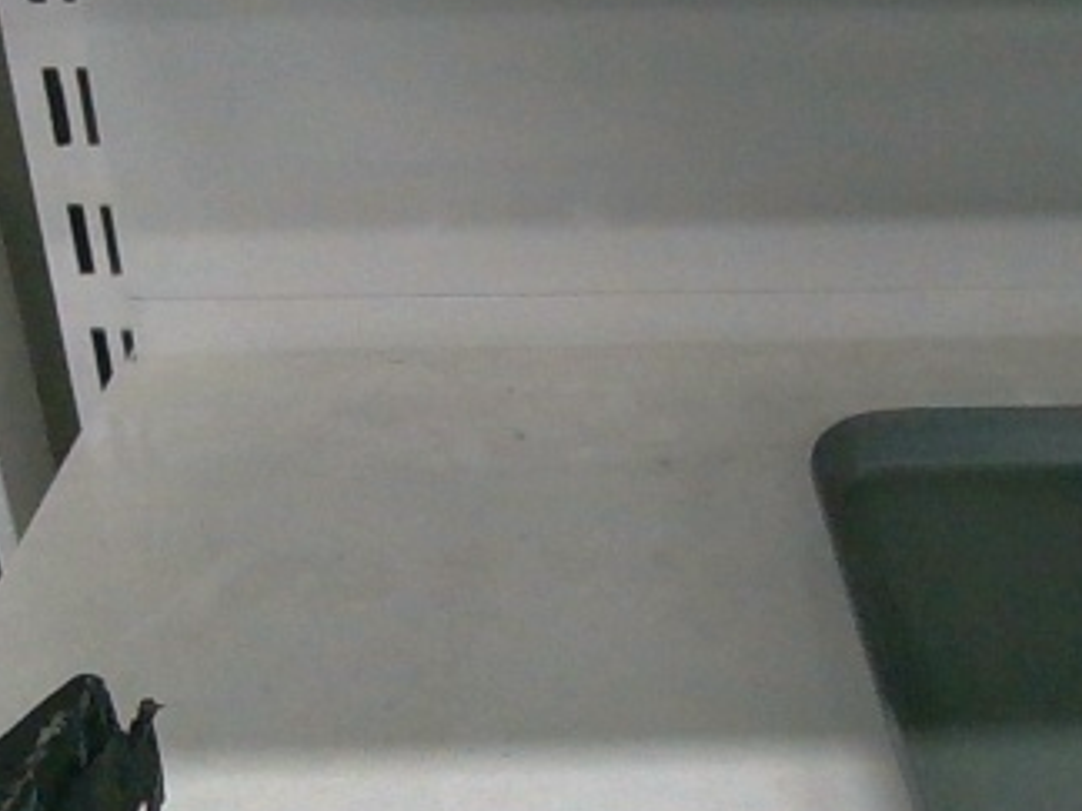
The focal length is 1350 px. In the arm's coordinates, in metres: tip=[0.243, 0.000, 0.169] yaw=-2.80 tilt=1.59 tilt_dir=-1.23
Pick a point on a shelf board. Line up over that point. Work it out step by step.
Shelf board: at (459, 572)
Where the gripper would land: below the picture
Error right in the picture: about -0.033 m
Error up in the picture: about 0.232 m
Picture right, in the arm's axes = (cos(yaw), sin(yaw)) = (cos(-2.80), sin(-2.80)) = (-0.942, -0.335)
Picture up, in the arm's axes = (-sin(yaw), cos(yaw)) = (0.335, -0.942)
Move = error right * picture right + error up * picture up = -0.033 * (-0.942, -0.335) + 0.232 * (0.335, -0.942) = (0.109, -0.207) m
Target = tip + move = (0.243, 0.000) + (0.109, -0.207) = (0.352, -0.207) m
Length of the move = sqrt(0.109^2 + (-0.207)^2) = 0.234 m
Lined up already (within 0.02 m)? 0.234 >= 0.02, so no
